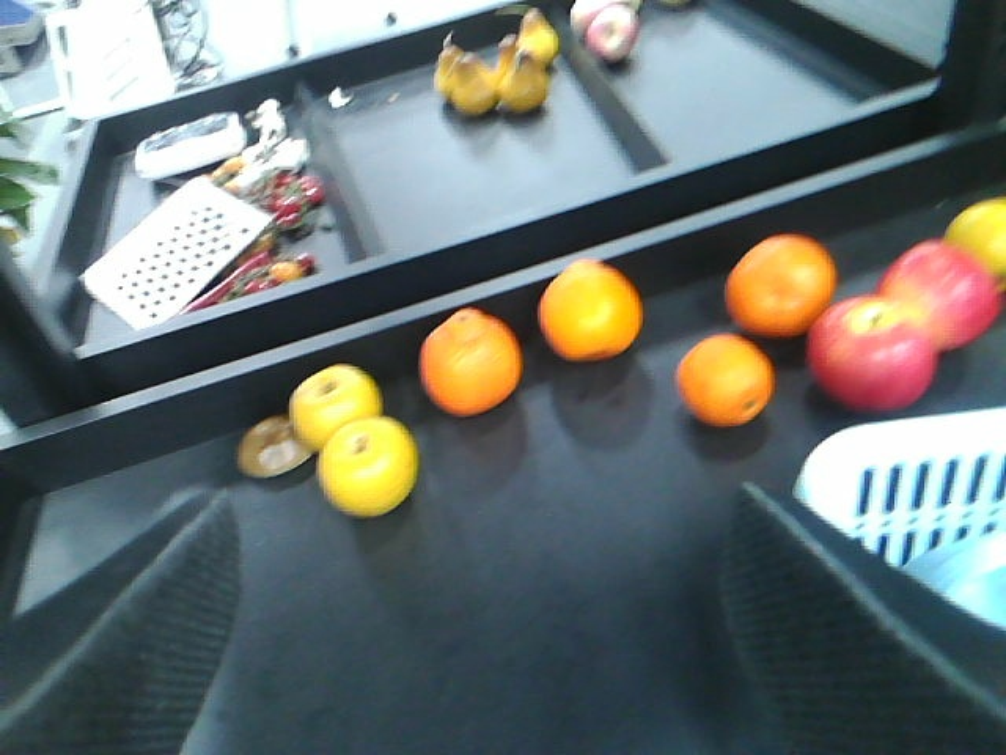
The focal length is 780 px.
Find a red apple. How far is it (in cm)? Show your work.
Position in the image: (871, 357)
Opposite edges: (839, 303), (902, 408)
Size in the image = sqrt((902 - 839)**2 + (408 - 303)**2) = 122 px
Actual size ~ 9.8 cm
Depth = focal length * actual size / size in the image = 780 * 9.8 / 122 = 62.7 cm
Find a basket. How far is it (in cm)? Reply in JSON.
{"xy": [909, 486], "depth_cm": 48.5}
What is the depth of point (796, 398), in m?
0.697
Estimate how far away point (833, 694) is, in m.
0.090
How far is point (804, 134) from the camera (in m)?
0.891
